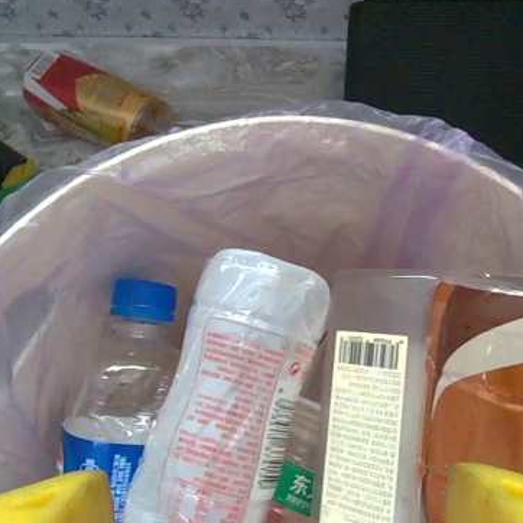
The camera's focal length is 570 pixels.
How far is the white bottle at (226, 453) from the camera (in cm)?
22.6
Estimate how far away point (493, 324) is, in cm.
17.4
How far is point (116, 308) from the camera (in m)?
0.263
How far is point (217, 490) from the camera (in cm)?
20.8
